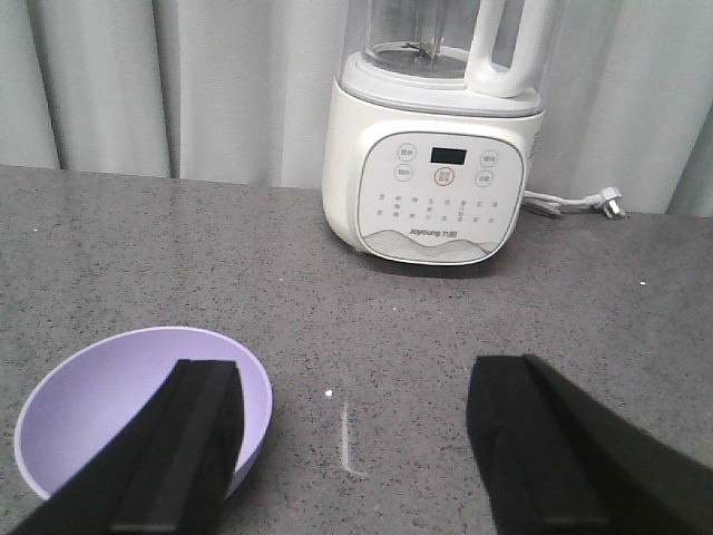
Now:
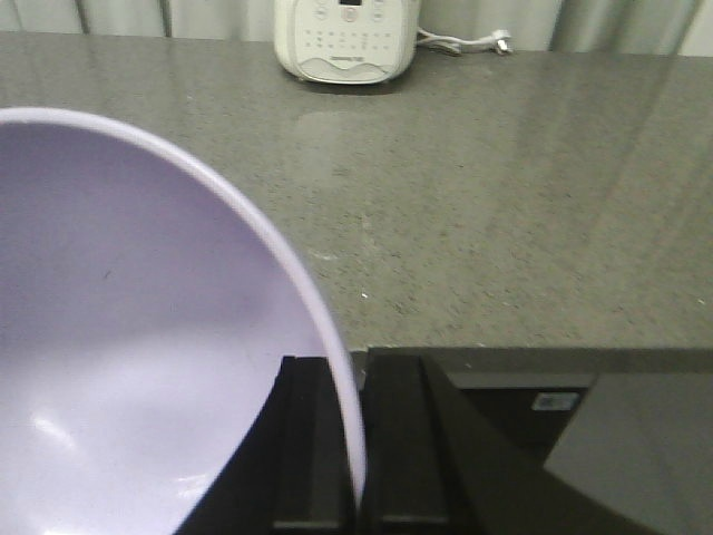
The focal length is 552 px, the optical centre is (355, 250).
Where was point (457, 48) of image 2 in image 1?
[556, 208]
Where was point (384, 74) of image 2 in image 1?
[485, 253]
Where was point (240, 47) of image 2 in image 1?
[272, 196]
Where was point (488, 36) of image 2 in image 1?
[595, 194]
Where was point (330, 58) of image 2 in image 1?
[409, 231]
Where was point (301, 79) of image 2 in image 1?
[361, 252]
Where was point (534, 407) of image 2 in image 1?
out of view
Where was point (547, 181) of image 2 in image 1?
out of view
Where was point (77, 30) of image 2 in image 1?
[49, 163]
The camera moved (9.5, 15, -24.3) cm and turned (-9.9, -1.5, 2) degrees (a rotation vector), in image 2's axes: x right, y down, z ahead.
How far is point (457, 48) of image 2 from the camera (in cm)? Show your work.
In image 1: (556, 208)
Lens distortion: small
Without the rotation = (556, 208) rotated by (9.9, 1.5, -2) degrees = (576, 101)
Shift in x = 576 - 457 = 119 px
Pixels from centre = 576 - 355 = 221 px
Depth = (focal length * move right - pixels from centre * move ahead) / shift = (552 * 9.5 - 221 * (-24.3)) / 119 = (5244 - (-5370.3)) / 119 = 10614.3 / 119 = 89.2 cm
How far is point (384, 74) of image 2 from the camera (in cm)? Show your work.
In image 1: (485, 253)
Lens distortion: small
Without the rotation = (485, 253) rotated by (9.9, 1.5, -2) degrees = (501, 152)
Shift in x = 501 - 384 = 117 px
Pixels from centre = 501 - 355 = 146 px
Depth = (focal length * move right - pixels from centre * move ahead) / shift = (552 * 9.5 - 146 * (-24.3)) / 117 = (5244 - (-3547.8)) / 117 = 8791.8 / 117 = 75.1 cm
